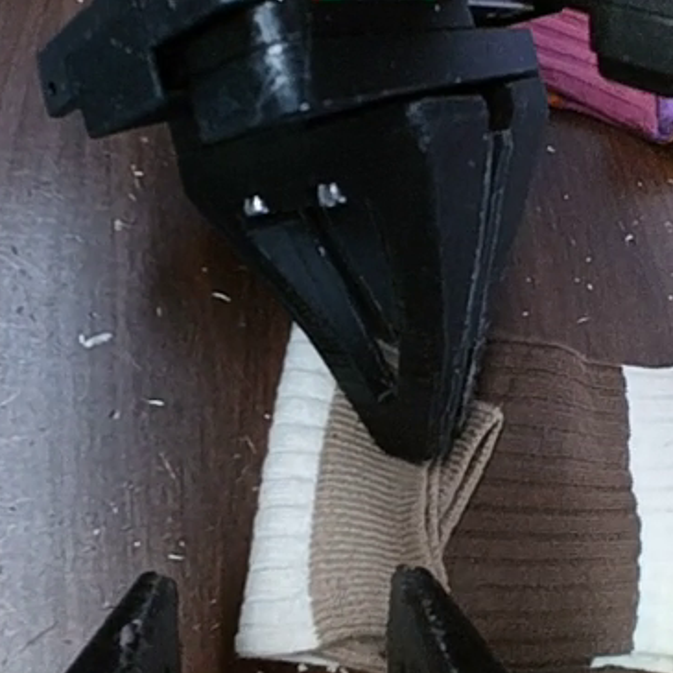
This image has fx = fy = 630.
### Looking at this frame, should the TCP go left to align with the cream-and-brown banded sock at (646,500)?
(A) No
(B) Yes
(A)

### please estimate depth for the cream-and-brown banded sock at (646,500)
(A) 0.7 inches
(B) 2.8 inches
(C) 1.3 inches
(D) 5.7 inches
(D)

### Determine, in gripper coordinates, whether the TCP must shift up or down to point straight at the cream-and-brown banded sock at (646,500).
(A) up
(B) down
(B)

